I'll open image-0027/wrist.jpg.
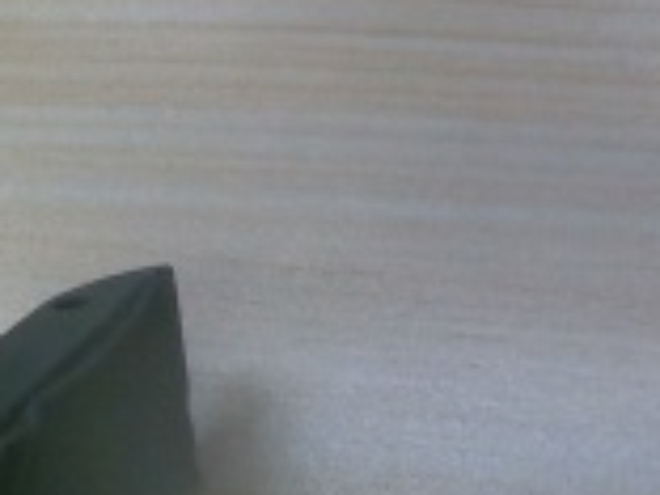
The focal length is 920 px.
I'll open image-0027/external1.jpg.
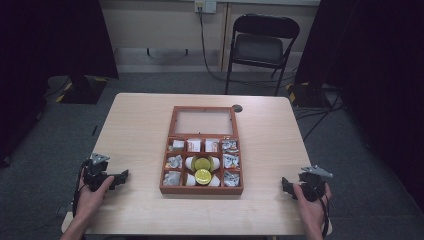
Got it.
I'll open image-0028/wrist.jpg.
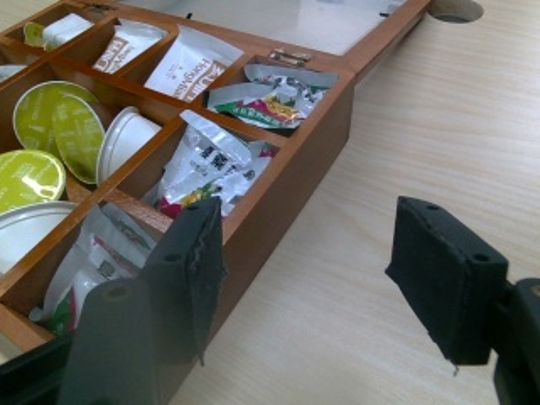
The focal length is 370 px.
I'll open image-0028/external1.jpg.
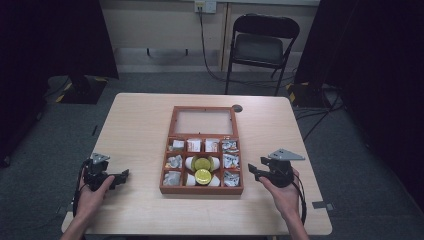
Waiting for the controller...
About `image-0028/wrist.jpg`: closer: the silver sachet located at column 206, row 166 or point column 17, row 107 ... the silver sachet located at column 206, row 166
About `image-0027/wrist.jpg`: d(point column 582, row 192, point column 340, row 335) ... 3.5 cm
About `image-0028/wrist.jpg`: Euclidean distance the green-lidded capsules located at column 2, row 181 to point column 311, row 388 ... 18.7 cm
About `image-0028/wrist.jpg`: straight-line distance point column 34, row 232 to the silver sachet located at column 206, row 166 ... 8.3 cm
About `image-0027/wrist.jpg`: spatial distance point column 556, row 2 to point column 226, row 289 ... 6.1 cm
